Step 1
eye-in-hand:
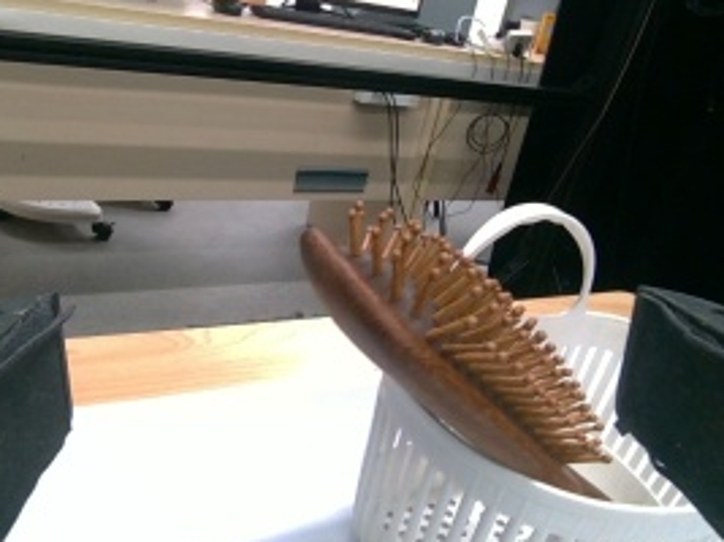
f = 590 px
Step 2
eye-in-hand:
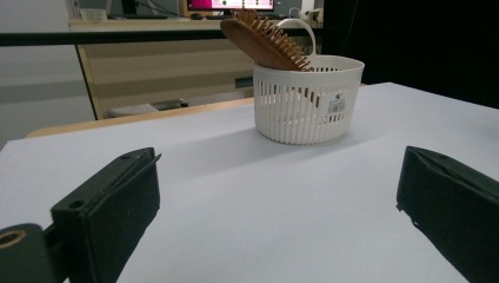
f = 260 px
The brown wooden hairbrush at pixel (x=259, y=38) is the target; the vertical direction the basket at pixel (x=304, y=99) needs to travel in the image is up.
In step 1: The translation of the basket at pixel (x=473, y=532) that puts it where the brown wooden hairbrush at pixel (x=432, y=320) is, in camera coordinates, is 3cm to the left, 8cm up and 5cm back.
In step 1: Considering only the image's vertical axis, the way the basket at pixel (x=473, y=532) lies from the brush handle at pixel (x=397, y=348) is down.
